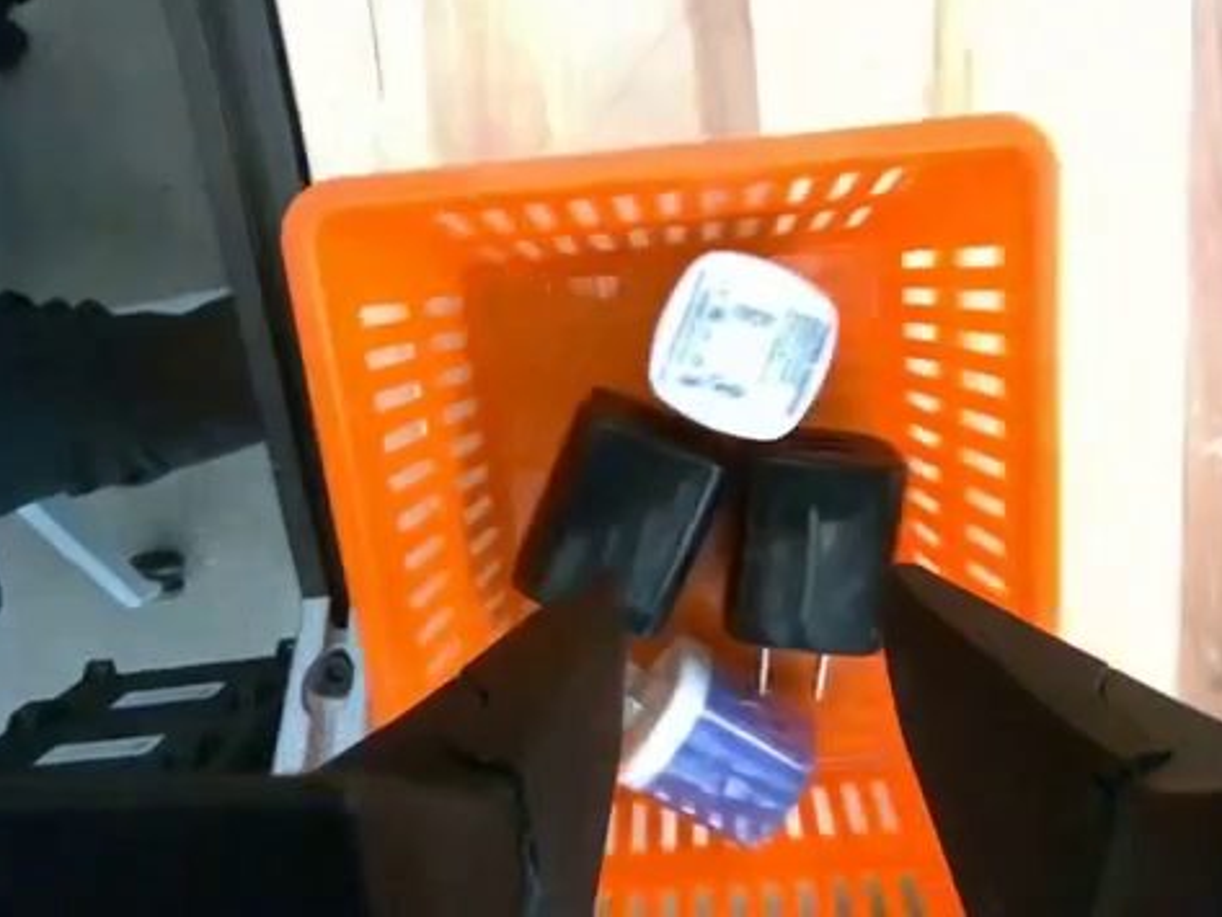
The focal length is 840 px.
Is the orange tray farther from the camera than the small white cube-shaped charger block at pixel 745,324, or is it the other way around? orange tray
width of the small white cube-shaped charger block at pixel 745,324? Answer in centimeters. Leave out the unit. 3.1
